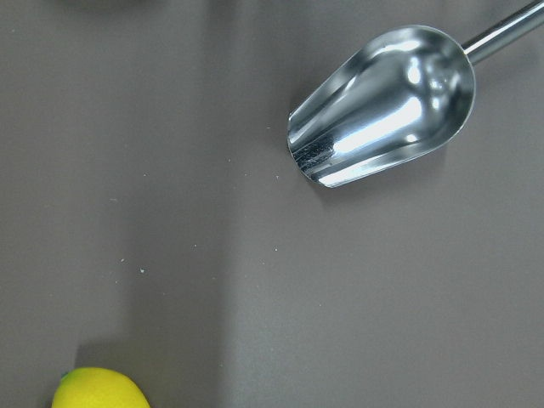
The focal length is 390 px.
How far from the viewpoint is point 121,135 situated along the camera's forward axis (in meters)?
0.340

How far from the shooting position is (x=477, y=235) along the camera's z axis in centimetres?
33.7

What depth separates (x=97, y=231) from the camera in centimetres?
34.1

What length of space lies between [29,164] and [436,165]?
35.2 centimetres

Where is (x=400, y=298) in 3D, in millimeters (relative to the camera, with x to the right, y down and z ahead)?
(110, 83, 339)

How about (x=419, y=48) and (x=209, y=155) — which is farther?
(x=209, y=155)

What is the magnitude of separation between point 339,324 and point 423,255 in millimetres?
94

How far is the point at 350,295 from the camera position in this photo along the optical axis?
339 millimetres

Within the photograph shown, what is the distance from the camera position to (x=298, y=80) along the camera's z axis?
337 mm

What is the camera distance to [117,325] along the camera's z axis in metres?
0.343

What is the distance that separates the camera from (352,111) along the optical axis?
12.36 inches

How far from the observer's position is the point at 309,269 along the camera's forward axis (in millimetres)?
339

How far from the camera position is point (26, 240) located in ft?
1.122

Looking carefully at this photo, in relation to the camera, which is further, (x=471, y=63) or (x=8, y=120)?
(x=8, y=120)

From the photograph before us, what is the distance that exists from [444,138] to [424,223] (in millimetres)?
76

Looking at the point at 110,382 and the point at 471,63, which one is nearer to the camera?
the point at 471,63

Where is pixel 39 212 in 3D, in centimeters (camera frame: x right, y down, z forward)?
(-20.3, 0.8, 34.2)

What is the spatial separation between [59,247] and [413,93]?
0.323 m

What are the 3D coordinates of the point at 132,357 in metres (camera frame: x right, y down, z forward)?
(-0.123, 0.135, 0.343)

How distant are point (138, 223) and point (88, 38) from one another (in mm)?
166

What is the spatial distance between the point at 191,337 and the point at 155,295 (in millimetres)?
48
